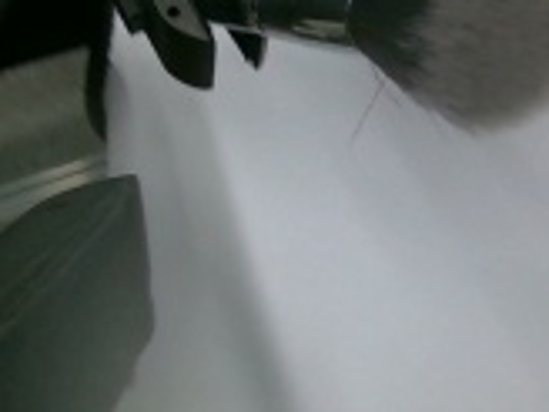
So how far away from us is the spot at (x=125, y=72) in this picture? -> around 406 mm
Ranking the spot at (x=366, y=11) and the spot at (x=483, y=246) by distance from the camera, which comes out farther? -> the spot at (x=483, y=246)
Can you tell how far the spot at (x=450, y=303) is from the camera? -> around 245 mm
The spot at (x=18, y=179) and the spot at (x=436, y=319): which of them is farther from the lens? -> the spot at (x=18, y=179)
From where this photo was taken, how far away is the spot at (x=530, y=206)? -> around 264 mm
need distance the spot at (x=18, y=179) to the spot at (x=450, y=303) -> around 1391 mm
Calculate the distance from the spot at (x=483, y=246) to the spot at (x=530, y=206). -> around 26 mm
